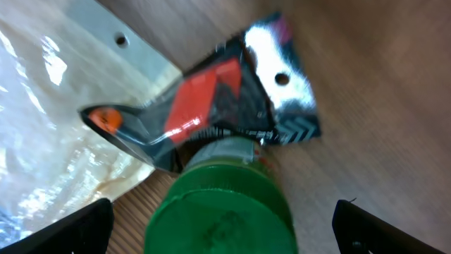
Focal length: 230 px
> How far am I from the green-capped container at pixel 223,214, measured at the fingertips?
0.5 centimeters away.
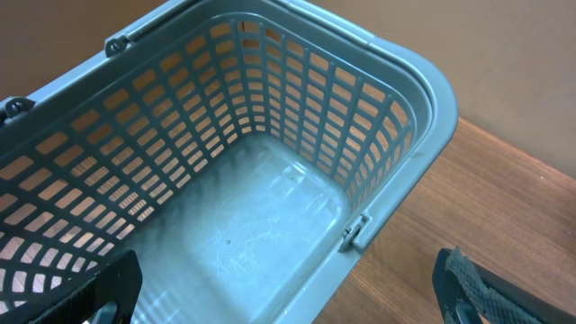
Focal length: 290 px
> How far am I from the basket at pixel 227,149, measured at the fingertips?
42.2 centimeters away.
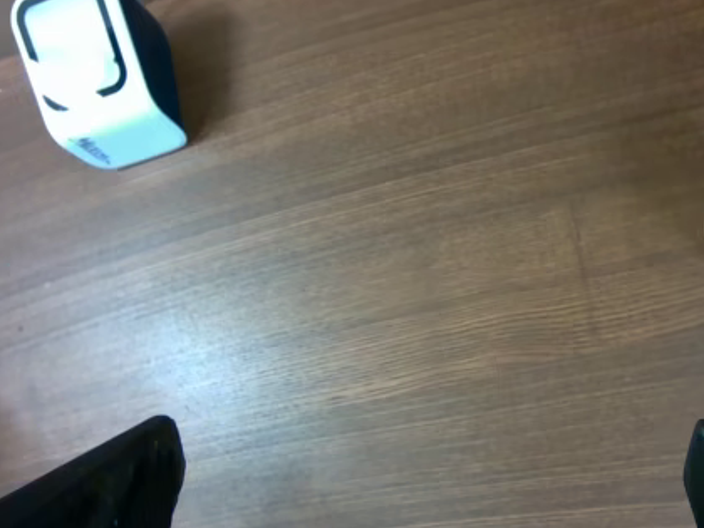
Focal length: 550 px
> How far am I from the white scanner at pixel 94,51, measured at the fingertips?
42.5 centimeters away.
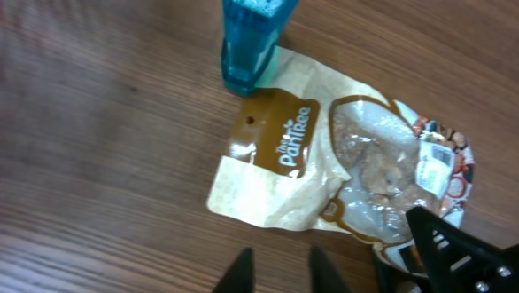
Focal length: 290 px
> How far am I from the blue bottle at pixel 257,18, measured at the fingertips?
10.6 centimeters away.
